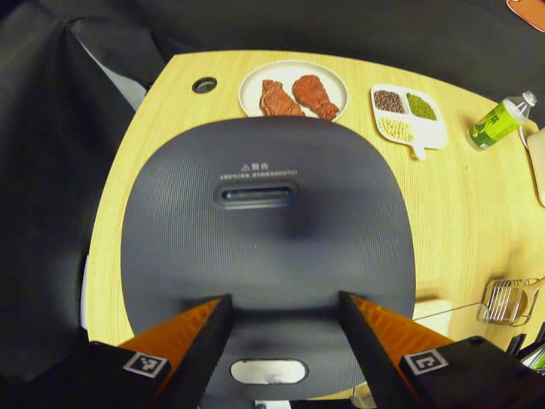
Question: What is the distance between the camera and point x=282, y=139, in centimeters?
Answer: About 17.2 centimeters

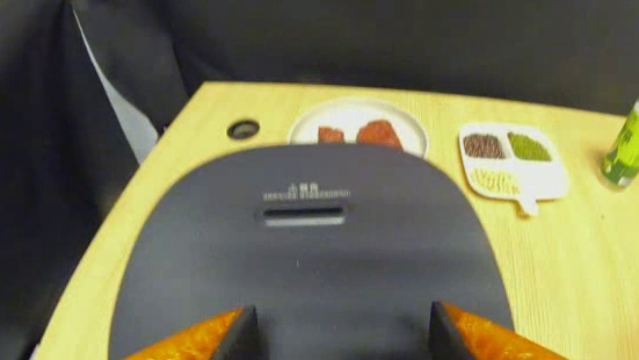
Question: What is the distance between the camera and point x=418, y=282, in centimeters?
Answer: About 17.5 centimeters

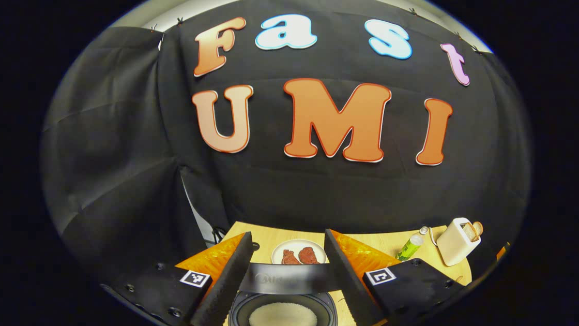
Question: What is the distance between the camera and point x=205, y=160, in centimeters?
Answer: About 78.8 centimeters

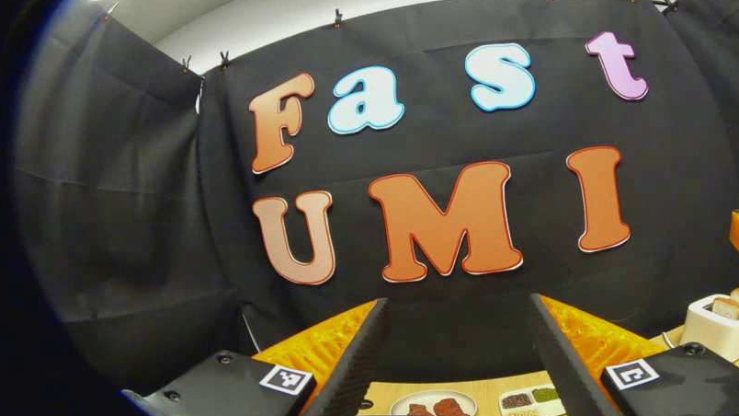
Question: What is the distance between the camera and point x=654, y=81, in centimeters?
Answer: About 48.6 centimeters

